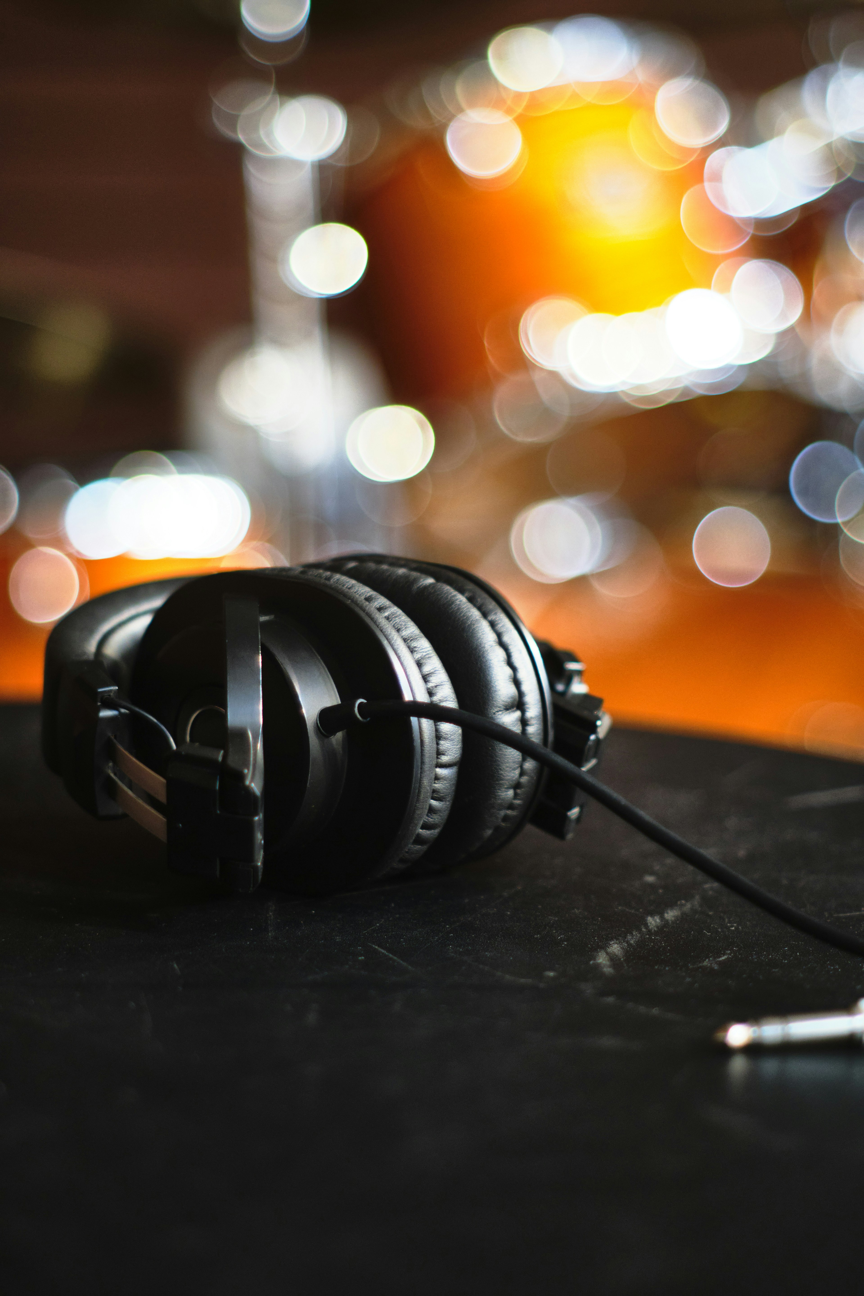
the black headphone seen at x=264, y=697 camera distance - 0.391 meters.
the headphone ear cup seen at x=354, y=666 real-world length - 0.102 meters.
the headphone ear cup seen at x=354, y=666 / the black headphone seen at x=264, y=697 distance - 0.028 meters.
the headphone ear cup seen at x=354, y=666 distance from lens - 0.397 meters.
